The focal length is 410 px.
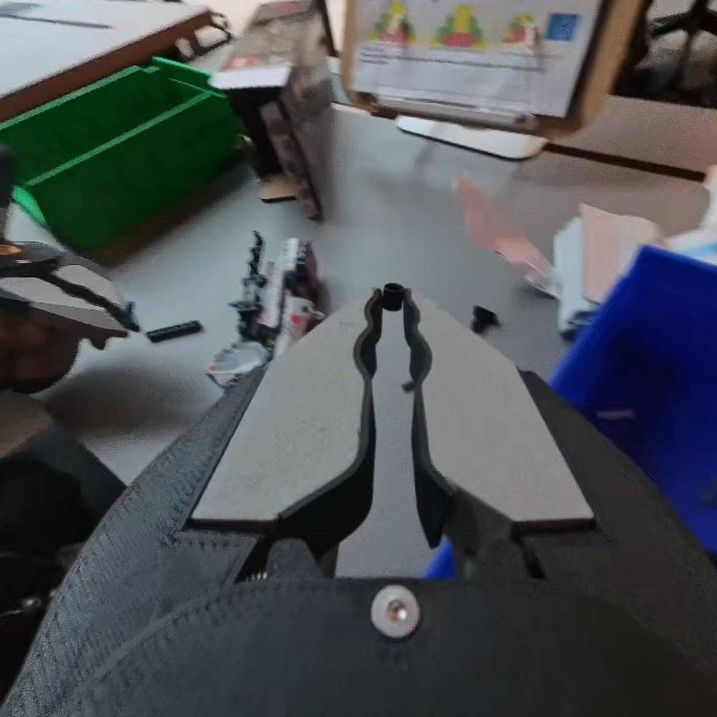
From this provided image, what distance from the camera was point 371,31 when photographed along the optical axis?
0.466 meters

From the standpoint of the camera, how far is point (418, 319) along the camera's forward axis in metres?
0.114

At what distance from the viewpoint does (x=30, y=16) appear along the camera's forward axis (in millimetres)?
1133

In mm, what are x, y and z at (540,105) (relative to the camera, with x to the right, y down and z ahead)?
(194, -270, 399)

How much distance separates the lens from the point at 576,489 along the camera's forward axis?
68 millimetres

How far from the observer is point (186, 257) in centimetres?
51.2

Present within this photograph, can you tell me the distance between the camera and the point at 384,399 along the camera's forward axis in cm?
34.8

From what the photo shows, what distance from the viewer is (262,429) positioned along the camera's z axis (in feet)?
0.272

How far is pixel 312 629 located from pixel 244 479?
2.9 centimetres

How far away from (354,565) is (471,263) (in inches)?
11.69

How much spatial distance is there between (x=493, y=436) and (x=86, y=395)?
44.2cm

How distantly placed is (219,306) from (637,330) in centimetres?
39.7

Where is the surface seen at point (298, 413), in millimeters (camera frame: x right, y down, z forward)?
(-12, 11, 86)

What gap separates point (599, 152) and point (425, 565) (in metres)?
0.517

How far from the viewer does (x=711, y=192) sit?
401mm

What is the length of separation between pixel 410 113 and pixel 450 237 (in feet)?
0.608

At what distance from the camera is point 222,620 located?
5.3 centimetres

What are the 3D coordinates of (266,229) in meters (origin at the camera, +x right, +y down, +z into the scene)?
(-0.113, -0.165, 0.515)
